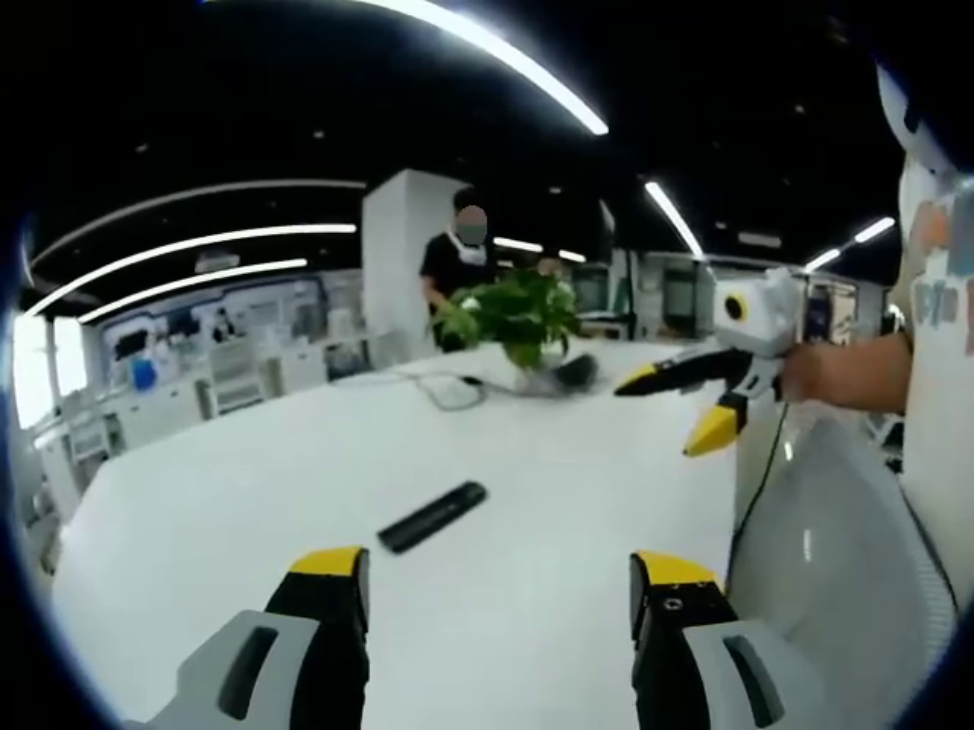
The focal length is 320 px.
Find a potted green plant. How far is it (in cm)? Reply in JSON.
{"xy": [525, 312], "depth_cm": 72.1}
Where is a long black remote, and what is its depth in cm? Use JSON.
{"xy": [431, 517], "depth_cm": 34.5}
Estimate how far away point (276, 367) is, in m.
2.311
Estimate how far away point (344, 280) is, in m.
3.654
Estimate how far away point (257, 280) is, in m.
2.859
